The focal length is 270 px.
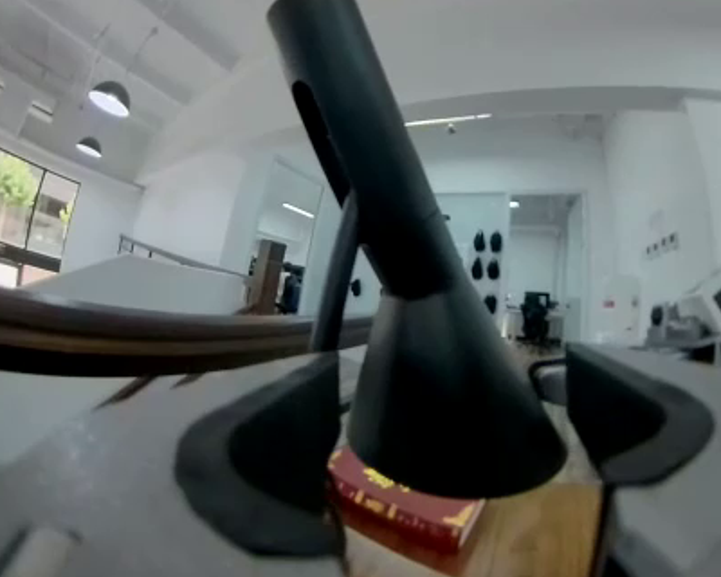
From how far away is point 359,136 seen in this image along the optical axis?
9.9cm

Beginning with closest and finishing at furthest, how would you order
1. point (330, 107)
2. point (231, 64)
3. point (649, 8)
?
point (330, 107)
point (649, 8)
point (231, 64)

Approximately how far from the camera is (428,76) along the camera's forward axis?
4.578ft

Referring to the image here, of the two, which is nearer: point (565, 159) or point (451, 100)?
point (451, 100)

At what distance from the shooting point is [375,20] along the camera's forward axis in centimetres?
177.7

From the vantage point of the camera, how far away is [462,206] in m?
3.249

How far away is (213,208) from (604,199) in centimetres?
461.7

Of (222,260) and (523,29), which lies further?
(222,260)

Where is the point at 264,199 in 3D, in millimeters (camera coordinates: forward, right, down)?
(3212, -1189, -1006)

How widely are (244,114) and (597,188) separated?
166.29 inches

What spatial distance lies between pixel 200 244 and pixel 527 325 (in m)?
4.562

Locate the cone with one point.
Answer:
[447, 375]

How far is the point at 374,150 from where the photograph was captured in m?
0.101

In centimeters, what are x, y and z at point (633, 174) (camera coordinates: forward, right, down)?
(143.1, 233.6, -88.6)

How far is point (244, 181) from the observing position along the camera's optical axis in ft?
9.844

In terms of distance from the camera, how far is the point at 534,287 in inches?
140.48

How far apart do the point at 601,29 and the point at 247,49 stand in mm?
4089

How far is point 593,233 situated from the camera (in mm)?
2254
